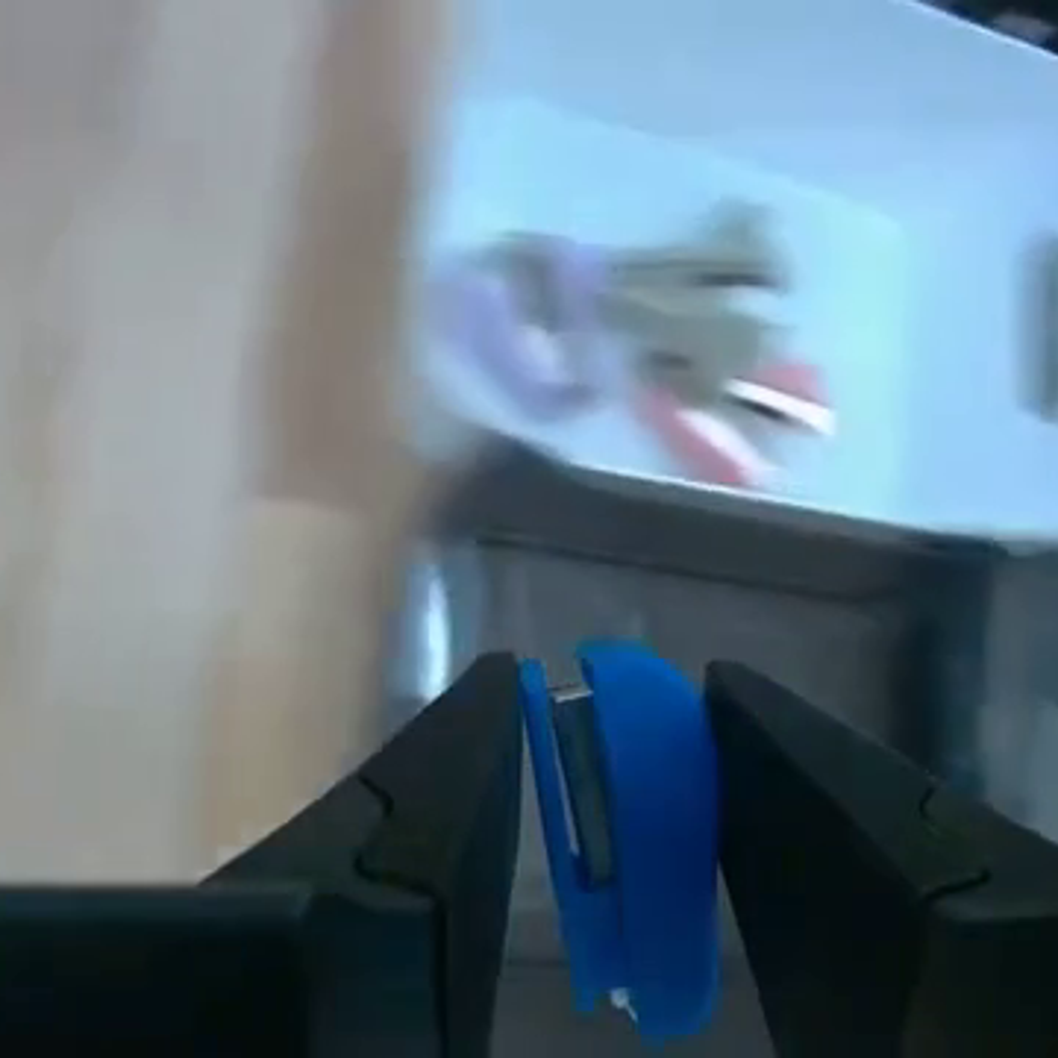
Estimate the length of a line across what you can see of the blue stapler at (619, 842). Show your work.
Actual span ≈ 1.7 cm
Endpoints: (549, 854), (714, 826)
Span in the image = √((714 - 549)² + (854 - 826)²) = 167 px
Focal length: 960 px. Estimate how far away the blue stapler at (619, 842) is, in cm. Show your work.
Depth = focal length · actual span / span in the image = 960 · 1.7 / 167 = 9.8 cm
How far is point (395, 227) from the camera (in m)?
0.283
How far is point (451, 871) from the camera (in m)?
0.064
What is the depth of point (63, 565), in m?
0.243
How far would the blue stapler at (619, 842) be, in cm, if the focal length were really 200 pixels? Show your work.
Depth = focal length · actual span / span in the image = 200 · 1.7 / 167 = 2.0 cm
